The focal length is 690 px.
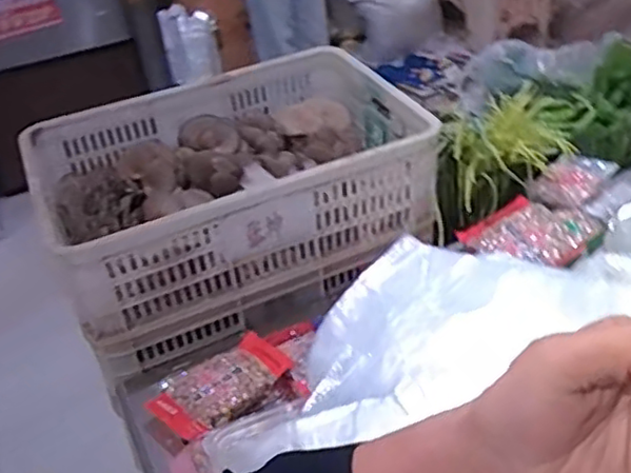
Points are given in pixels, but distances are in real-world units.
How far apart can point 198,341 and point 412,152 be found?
0.428 m

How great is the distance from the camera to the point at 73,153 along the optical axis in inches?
46.31

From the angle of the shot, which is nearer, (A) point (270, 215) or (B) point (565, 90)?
(A) point (270, 215)

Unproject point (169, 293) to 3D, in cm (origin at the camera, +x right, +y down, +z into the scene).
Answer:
(-20.8, 8.1, 97.4)

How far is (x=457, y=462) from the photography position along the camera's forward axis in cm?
29.6

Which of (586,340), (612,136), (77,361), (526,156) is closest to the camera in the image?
(586,340)

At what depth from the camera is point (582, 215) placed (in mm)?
1079

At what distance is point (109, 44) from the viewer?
98.57 inches

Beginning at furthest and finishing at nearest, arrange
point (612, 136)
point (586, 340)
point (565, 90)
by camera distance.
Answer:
point (565, 90) > point (612, 136) > point (586, 340)

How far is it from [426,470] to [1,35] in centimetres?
237.7

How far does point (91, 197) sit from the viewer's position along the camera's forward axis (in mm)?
1101

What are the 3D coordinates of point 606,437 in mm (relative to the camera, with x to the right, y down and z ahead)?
(121, 84, 287)

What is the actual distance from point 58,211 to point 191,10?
5.510 feet

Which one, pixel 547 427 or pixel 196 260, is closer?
pixel 547 427

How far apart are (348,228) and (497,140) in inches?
11.09

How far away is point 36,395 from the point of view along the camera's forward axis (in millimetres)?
2040

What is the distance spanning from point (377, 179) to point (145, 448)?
498 millimetres

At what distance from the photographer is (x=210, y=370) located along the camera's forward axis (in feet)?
3.042

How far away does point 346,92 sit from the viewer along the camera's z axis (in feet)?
4.176

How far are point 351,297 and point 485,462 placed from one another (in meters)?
0.436

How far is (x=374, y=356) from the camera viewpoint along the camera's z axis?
2.096ft

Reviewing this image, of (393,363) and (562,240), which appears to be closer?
(393,363)

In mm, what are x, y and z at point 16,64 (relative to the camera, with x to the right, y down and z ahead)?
(-1046, -600, 2384)
